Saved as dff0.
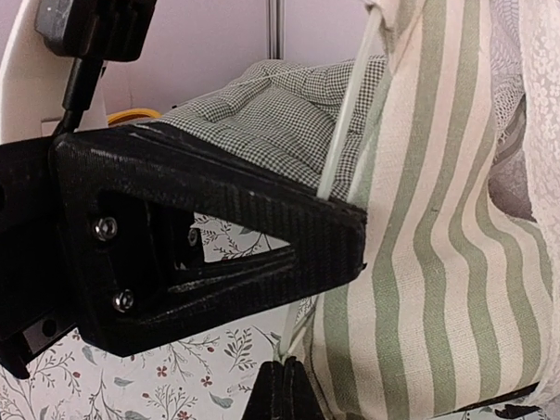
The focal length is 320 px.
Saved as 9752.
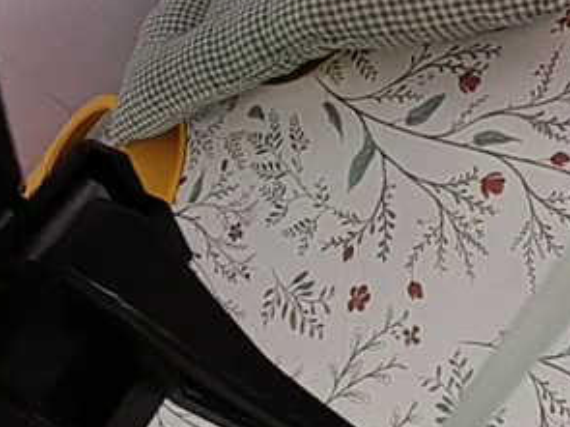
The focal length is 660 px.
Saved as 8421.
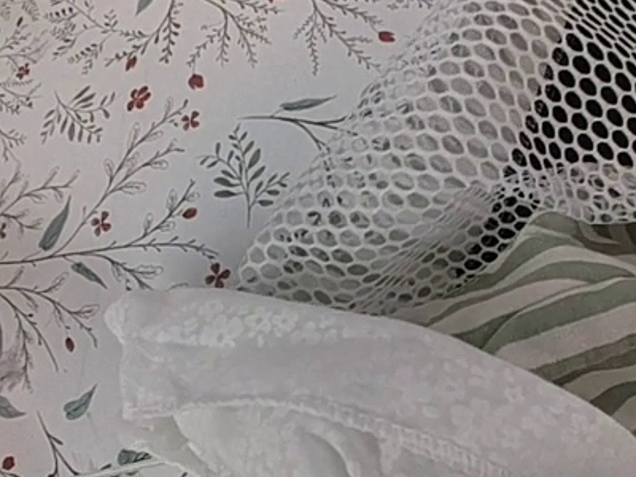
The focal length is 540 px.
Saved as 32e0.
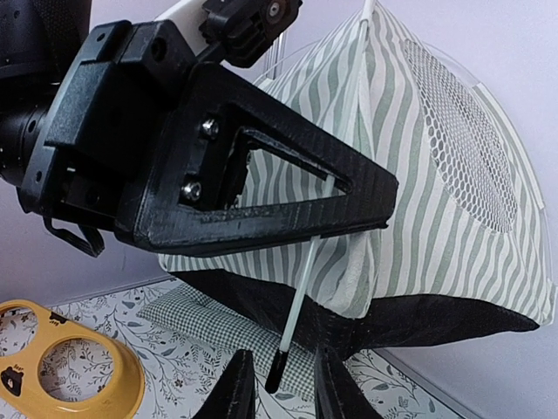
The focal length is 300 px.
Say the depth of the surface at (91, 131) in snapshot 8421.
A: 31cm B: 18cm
A
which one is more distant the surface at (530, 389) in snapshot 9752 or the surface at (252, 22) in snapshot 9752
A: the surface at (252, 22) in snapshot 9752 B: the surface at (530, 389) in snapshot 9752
A
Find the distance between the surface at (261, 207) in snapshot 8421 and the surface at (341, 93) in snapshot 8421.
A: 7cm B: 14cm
A
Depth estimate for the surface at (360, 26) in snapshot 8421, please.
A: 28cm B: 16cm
A
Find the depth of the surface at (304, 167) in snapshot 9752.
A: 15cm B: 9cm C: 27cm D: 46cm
D
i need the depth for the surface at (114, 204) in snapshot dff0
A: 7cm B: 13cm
A
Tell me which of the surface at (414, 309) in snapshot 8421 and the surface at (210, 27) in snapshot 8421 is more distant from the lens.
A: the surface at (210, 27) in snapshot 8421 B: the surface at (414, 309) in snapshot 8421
A
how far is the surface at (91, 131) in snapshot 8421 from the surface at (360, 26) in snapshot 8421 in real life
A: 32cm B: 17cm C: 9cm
B
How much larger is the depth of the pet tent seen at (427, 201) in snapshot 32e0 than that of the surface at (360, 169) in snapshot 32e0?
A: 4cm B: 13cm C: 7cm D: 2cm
C
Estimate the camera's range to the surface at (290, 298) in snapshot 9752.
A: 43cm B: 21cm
A
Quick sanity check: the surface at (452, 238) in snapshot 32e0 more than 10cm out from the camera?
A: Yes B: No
A
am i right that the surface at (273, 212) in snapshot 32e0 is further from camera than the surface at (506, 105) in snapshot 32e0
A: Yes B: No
B
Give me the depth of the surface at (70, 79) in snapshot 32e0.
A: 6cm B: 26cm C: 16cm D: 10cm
A
